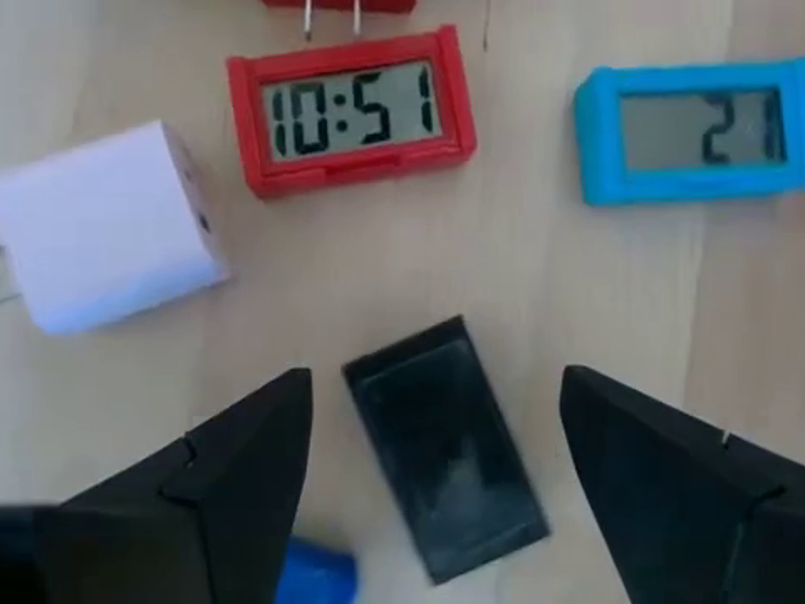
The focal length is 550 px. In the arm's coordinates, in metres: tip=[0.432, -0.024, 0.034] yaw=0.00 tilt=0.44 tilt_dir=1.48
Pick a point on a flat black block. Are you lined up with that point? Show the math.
Flat black block: at (446, 445)
Going straight down, the gripper lands at: (427, 380)
Error right in the image ≈ 0.005 m
Error up in the image ≈ -0.017 m
Image right, in the arm's axes = (cos(yaw), sin(yaw)) = (cos(0.00), sin(0.00)) = (1.000, 0.000)
Image up, in the arm's axes = (-sin(yaw), cos(yaw)) = (0.000, 1.000)
Move = error right · image right + error up · image up = 0.005 · (1.000, 0.000) + (-0.017) · (0.000, 1.000) = (0.005, -0.017) m
New position = tip + move = (0.432, -0.024) + (0.005, -0.017) = (0.437, -0.041) m
Length of the move = √(0.005² + (-0.017)²) = 0.018 m
Lined up (within 0.02 m)? 0.018 < 0.02, so yes
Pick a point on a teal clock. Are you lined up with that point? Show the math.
Teal clock: at (701, 136)
Going straight down, the gripper lands at: (427, 380)
Error right in the image ≈ 0.078 m
Error up in the image ≈ 0.067 m
Image right, in the arm's axes = (cos(yaw), sin(yaw)) = (cos(0.00), sin(0.00)) = (1.000, 0.000)
Image up, in the arm's axes = (-sin(yaw), cos(yaw)) = (0.000, 1.000)
Move = error right · image right + error up · image up = 0.078 · (1.000, 0.000) + 0.067 · (0.000, 1.000) = (0.078, 0.067) m
New position = tip + move = (0.432, -0.024) + (0.078, 0.067) = (0.510, 0.043) m
Length of the move = √(0.078² + 0.067²) = 0.103 m
Lined up (within 0.02 m)? 0.103 ≥ 0.02, so no
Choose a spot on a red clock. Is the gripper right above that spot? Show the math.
Red clock: at (349, 109)
Going straight down, the gripper lands at: (427, 380)
Error right in the image ≈ -0.021 m
Error up in the image ≈ 0.073 m
Image right, in the arm's axes = (cos(yaw), sin(yaw)) = (cos(0.00), sin(0.00)) = (1.000, 0.000)
Image up, in the arm's axes = (-sin(yaw), cos(yaw)) = (0.000, 1.000)
Move = error right · image right + error up · image up = -0.021 · (1.000, 0.000) + 0.073 · (0.000, 1.000) = (-0.021, 0.073) m
New position = tip + move = (0.432, -0.024) + (-0.021, 0.073) = (0.411, 0.049) m
Length of the move = √((-0.021)² + 0.073²) = 0.076 m
Lined up (within 0.02 m)? 0.076 ≥ 0.02, so no
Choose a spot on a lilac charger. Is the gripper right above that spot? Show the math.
Lilac charger: at (108, 227)
Going straight down, the gripper lands at: (427, 380)
Error right in the image ≈ -0.078 m
Error up in the image ≈ 0.037 m
Image right, in the arm's axes = (cos(yaw), sin(yaw)) = (cos(0.00), sin(0.00)) = (1.000, 0.000)
Image up, in the arm's axes = (-sin(yaw), cos(yaw)) = (0.000, 1.000)
Move = error right · image right + error up · image up = -0.078 · (1.000, 0.000) + 0.037 · (0.000, 1.000) = (-0.078, 0.037) m
New position = tip + move = (0.432, -0.024) + (-0.078, 0.037) = (0.354, 0.013) m
Length of the move = √((-0.078)² + 0.037²) = 0.086 m
Lined up (within 0.02 m)? 0.086 ≥ 0.02, so no
